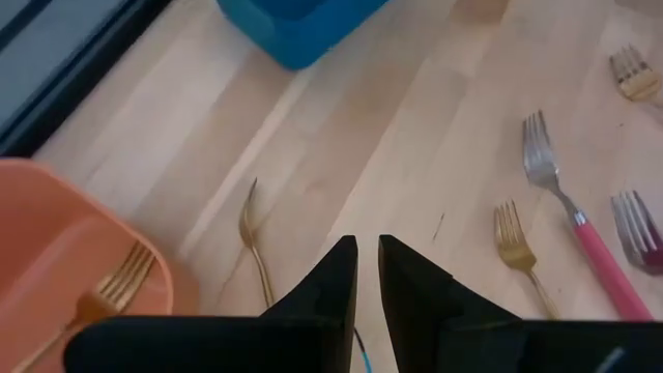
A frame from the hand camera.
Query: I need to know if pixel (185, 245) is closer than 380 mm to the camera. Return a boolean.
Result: True
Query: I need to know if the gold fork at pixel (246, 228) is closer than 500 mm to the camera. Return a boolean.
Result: True
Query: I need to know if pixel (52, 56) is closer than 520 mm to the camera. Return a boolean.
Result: True
